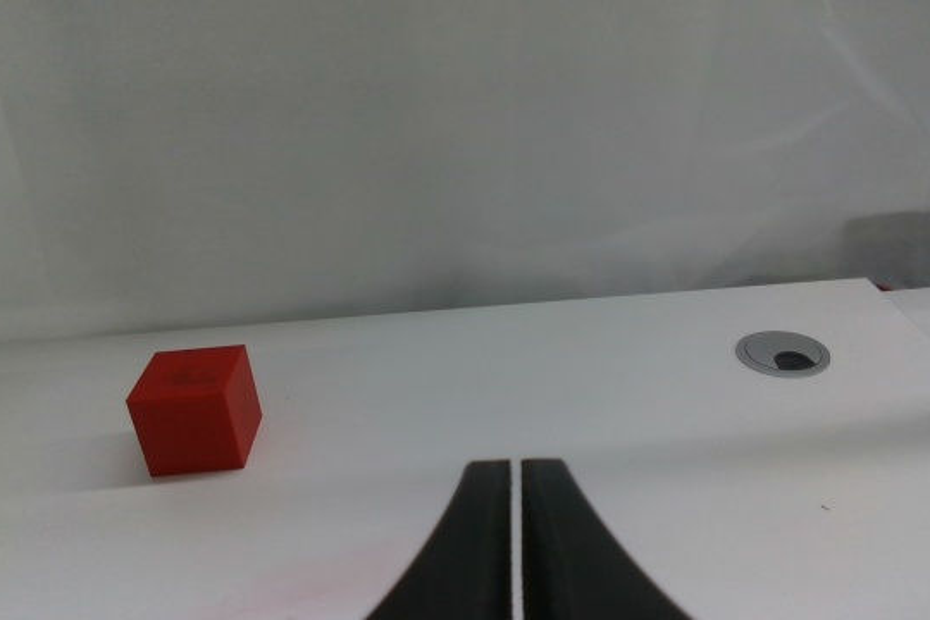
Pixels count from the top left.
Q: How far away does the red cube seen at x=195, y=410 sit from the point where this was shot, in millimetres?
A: 408 millimetres
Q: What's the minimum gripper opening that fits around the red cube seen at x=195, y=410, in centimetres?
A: 7.0 centimetres
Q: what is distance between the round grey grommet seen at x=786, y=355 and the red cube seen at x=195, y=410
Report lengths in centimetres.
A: 35.4 centimetres
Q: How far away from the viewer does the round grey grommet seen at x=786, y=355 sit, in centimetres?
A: 49.6 centimetres
